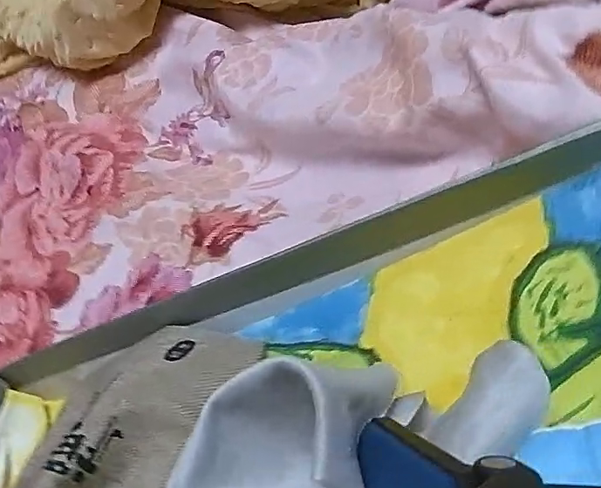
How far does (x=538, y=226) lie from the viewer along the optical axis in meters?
0.198

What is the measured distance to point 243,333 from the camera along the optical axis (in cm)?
24.9

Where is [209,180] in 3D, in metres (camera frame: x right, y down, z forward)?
(-0.054, -0.038, 0.386)

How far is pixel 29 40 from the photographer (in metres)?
0.501

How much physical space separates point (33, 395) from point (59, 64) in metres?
0.325

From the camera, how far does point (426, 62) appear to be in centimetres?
28.4

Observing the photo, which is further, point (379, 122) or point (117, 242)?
point (117, 242)

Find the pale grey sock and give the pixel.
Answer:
[276,477]

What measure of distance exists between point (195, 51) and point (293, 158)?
14.5cm

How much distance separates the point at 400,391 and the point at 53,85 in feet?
1.437

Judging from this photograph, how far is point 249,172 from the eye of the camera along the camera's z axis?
1.242 feet

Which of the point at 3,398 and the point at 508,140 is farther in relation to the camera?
the point at 3,398

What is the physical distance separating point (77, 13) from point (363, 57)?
25.1 cm

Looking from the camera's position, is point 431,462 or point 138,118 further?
point 138,118

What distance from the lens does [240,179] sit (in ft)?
1.233

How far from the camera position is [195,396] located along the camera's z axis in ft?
0.691

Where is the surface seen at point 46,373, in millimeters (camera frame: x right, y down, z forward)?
(-121, 63, 289)

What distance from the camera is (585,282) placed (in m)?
0.181
